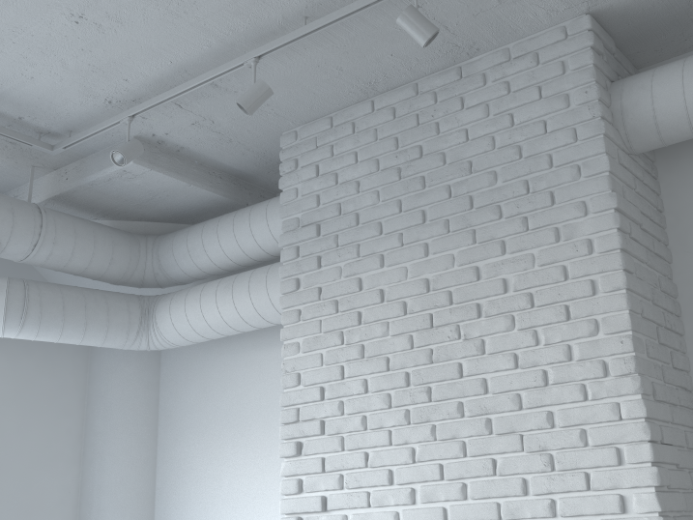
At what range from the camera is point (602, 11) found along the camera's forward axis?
3.36m

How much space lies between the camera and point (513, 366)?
127 inches

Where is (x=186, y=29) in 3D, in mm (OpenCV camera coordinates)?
(-641, -922, 3418)

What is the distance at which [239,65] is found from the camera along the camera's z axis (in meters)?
3.56

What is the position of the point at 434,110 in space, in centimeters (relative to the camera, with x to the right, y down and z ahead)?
(39, -66, 373)

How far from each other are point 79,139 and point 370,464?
207 centimetres

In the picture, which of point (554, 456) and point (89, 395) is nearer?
point (554, 456)

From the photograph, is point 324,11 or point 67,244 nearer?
point 324,11

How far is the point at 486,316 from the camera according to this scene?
334 centimetres

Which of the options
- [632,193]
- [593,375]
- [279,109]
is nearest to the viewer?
[593,375]

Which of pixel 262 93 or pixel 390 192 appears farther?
pixel 390 192

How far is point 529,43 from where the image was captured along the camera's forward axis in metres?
3.50

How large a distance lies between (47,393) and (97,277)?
83cm

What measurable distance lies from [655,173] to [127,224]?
2993mm

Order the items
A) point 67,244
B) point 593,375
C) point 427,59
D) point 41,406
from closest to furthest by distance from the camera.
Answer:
point 593,375 → point 427,59 → point 67,244 → point 41,406

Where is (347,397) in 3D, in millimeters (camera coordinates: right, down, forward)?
(5, 588, 3695)

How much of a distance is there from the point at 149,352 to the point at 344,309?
2019 millimetres

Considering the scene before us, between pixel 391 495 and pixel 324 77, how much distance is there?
1808mm

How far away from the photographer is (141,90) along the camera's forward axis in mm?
3877

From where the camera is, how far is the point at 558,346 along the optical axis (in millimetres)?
3128

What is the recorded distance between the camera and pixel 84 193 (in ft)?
15.3

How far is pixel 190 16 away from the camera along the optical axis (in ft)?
10.9

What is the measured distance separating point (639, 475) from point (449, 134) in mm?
1580
